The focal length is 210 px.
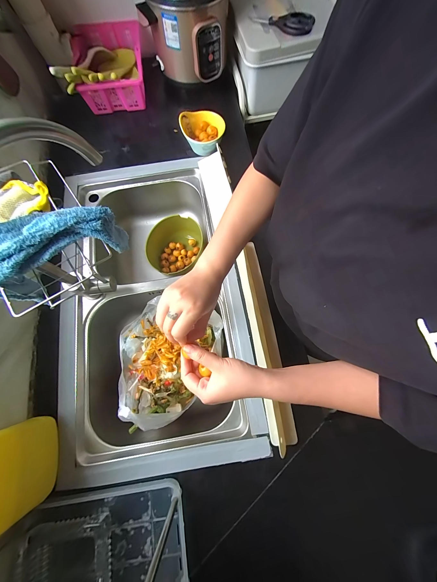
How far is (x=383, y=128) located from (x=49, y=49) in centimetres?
93.2

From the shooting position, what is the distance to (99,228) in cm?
31.3

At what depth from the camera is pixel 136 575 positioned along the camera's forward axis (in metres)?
0.386

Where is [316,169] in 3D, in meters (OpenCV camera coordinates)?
(0.111, -0.138, 0.239)

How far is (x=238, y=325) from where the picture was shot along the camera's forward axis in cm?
51.7

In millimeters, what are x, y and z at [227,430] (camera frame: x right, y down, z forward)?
(19, 308, 465)

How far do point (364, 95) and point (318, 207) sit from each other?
0.307ft

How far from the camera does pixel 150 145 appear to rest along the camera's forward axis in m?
0.704

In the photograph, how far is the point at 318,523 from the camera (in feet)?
1.441

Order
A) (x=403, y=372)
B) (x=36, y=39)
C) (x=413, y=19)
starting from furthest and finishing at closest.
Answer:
(x=36, y=39), (x=403, y=372), (x=413, y=19)

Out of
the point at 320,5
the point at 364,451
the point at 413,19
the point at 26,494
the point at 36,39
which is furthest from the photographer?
the point at 320,5

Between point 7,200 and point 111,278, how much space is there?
0.751ft

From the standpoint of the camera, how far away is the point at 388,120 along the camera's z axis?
168 mm

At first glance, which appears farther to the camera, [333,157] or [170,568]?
[170,568]

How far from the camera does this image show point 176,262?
0.725m

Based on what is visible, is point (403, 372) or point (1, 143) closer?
point (403, 372)

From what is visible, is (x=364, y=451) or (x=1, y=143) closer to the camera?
(x=1, y=143)

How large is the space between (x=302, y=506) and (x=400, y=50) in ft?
2.268

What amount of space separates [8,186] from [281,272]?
485 mm

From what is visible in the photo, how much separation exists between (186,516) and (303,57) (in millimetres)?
1159

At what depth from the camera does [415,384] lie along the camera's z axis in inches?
7.97

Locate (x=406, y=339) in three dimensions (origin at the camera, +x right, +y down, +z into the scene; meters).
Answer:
(0.164, 0.043, 0.184)

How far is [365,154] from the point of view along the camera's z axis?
185mm
